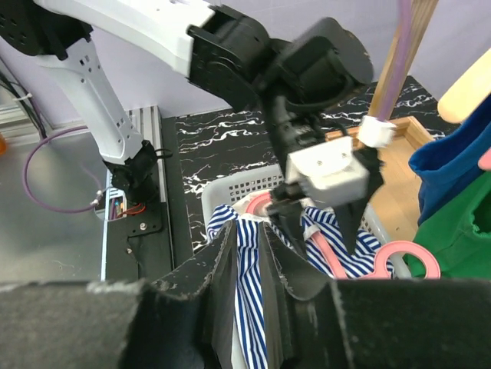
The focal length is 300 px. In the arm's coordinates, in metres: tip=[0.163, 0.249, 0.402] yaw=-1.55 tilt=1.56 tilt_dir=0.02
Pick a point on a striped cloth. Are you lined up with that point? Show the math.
Striped cloth: pixel (358, 264)
Where the gripper would land if lowered straight down: (253, 348)
Gap right in the image ≈ 0.147 m
Gap up in the image ≈ 0.104 m
Image right, in the arm's axes = (cos(yaw), sin(yaw)) = (cos(-1.55), sin(-1.55)) = (0.021, -1.000)
Image up, in the arm's axes = (-sin(yaw), cos(yaw)) = (1.000, 0.021)
Move = gap right · image right + gap up · image up = 0.147 · (0.021, -1.000) + 0.104 · (1.000, 0.021) = (0.107, -0.145) m
Goal = tip + move = (0.163, 0.249) + (0.107, -0.145) = (0.270, 0.104) m
Length of the move = √(0.107² + (-0.145)²) = 0.180 m
Lined up (within 0.02 m)? 0.180 ≥ 0.02, so no
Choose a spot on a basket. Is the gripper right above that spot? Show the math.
Basket: pixel (227, 190)
Where the gripper would land if lowered straight down: (253, 348)
Gap right in the image ≈ -0.046 m
Gap up in the image ≈ 0.263 m
Image right, in the arm's axes = (cos(yaw), sin(yaw)) = (cos(-1.55), sin(-1.55)) = (0.021, -1.000)
Image up, in the arm's axes = (-sin(yaw), cos(yaw)) = (1.000, 0.021)
Move = gap right · image right + gap up · image up = -0.046 · (0.021, -1.000) + 0.263 · (1.000, 0.021) = (0.262, 0.052) m
Goal = tip + move = (0.163, 0.249) + (0.262, 0.052) = (0.425, 0.301) m
Length of the move = √(0.262² + 0.052²) = 0.267 m
Lined up (within 0.02 m)? 0.267 ≥ 0.02, so no
